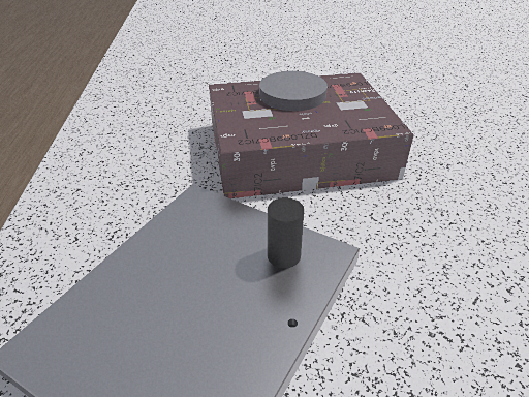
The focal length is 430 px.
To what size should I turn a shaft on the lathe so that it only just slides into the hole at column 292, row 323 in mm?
4

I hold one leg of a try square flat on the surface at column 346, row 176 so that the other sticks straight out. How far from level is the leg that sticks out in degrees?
0

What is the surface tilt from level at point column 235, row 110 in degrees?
0

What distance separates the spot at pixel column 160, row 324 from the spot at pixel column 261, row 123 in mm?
135

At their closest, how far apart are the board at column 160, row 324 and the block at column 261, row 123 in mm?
7

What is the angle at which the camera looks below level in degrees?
39

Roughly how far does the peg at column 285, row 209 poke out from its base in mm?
30

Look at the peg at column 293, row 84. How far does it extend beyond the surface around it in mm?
8

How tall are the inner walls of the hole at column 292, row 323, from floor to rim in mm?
4

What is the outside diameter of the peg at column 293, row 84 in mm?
45

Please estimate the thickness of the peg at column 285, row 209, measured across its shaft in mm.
16

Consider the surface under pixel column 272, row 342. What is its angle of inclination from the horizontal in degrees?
0

